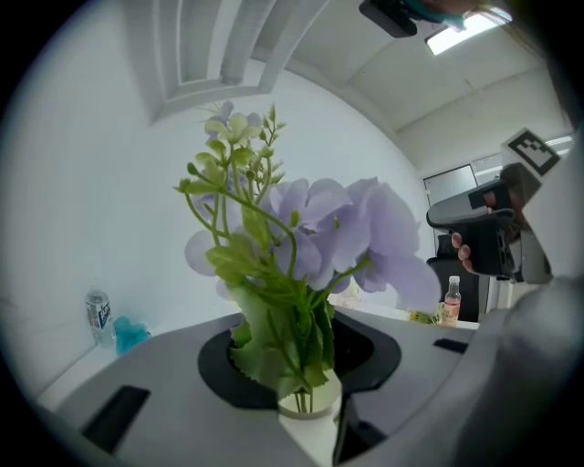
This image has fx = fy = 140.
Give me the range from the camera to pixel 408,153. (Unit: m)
Roughly 1.991 m.

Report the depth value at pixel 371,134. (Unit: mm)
Roughly 1106 mm.

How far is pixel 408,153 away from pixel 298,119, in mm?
Roughly 2700 mm.

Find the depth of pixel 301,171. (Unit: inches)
Roughly 24.6 in.

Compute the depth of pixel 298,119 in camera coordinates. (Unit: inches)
Roughly 26.6 in.

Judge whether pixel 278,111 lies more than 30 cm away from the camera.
Yes.

